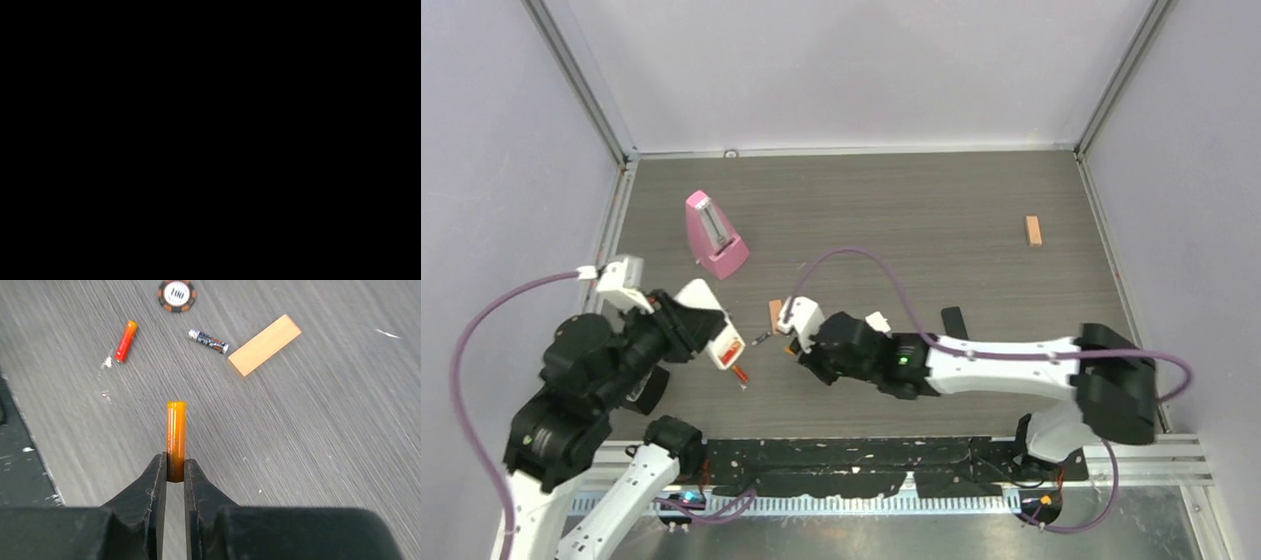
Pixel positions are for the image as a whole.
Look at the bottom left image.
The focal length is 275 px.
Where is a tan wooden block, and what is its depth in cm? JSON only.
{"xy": [264, 345], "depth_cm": 26.8}
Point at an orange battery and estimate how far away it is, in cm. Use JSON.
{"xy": [175, 439], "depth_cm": 14.1}
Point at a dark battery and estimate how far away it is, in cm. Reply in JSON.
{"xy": [208, 341], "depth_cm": 27.3}
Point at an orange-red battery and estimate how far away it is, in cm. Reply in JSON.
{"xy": [126, 341], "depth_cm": 27.0}
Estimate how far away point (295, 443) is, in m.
0.270
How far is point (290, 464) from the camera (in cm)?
26.8
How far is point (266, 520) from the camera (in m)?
0.034
